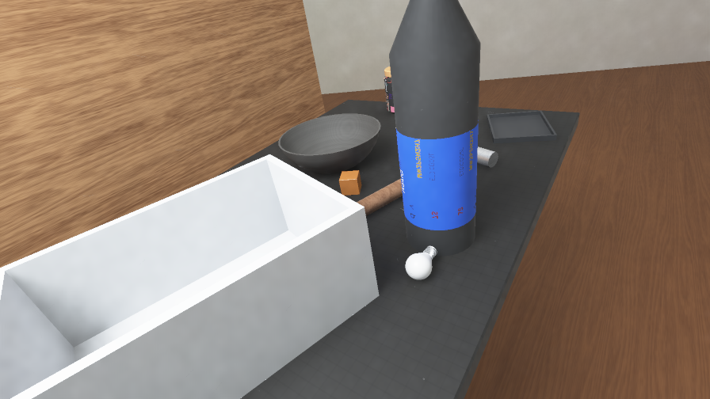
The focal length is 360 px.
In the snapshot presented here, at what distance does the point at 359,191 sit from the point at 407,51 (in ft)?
0.959

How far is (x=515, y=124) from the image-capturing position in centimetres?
72.5

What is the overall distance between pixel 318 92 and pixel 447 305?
868mm

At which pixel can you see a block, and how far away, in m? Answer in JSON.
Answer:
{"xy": [350, 183], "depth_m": 0.585}

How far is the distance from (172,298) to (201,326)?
0.206 metres

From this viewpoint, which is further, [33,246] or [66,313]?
[33,246]

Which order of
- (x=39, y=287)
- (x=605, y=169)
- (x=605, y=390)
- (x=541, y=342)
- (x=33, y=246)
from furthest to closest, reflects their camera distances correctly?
(x=605, y=169), (x=541, y=342), (x=605, y=390), (x=33, y=246), (x=39, y=287)

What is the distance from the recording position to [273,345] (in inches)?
13.04

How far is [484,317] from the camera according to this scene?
0.361 metres

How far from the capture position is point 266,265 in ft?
0.970

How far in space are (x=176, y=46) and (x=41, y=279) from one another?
1.761ft

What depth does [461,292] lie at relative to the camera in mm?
392

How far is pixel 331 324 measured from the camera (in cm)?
37.2

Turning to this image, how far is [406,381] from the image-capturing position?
0.318 metres

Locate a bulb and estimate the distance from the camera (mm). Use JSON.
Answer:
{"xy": [421, 264], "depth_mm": 400}

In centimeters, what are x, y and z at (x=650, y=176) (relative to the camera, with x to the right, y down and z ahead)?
(127.0, -10.1, 156.3)

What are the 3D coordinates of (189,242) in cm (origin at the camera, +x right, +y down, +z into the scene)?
(-20.4, 5.3, 44.8)

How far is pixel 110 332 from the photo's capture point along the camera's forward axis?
16.42 inches

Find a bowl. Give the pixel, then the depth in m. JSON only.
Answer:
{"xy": [330, 141], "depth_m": 0.756}
